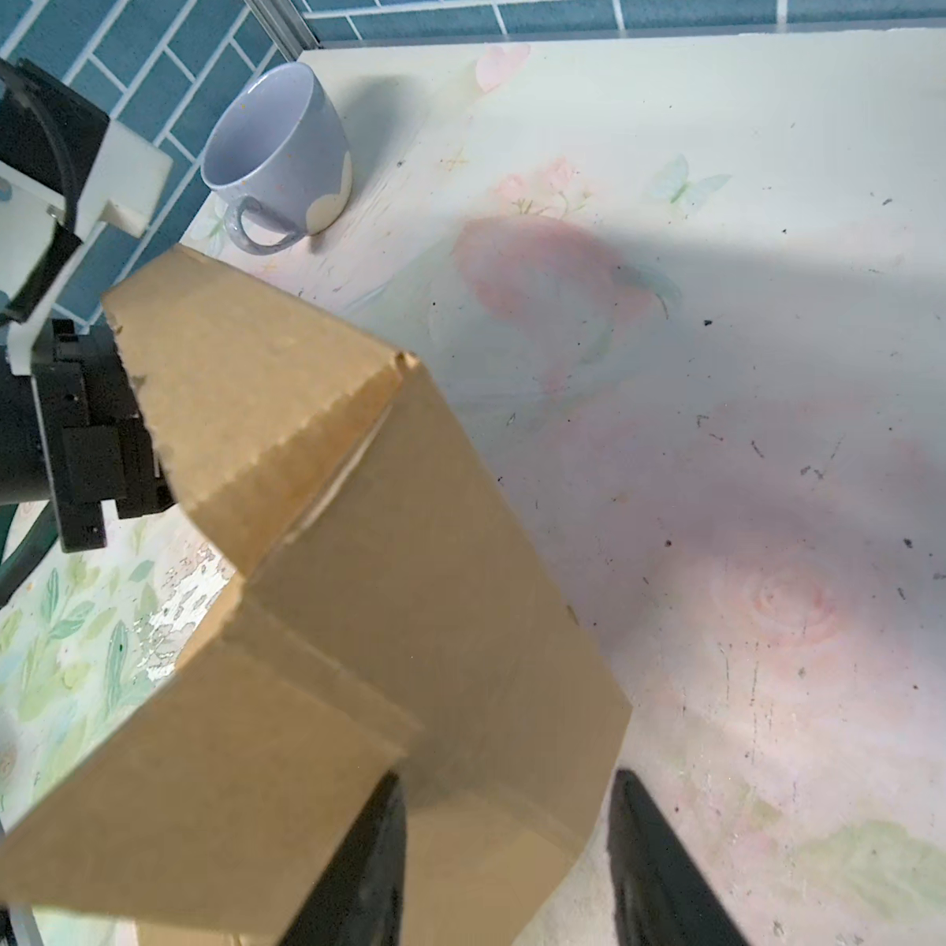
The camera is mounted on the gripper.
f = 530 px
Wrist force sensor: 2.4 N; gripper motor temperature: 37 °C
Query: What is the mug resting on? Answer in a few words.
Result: A floral-patterned surface
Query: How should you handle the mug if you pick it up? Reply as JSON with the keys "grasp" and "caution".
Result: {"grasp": "hold it by the handle or rim", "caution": "grip gently and set it down softly, as it may chip or break"}
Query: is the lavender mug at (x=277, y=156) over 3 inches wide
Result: yes
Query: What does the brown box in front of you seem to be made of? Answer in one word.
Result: Cardboard
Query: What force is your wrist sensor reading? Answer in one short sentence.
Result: My wrist force sensor reads 2.4 N.
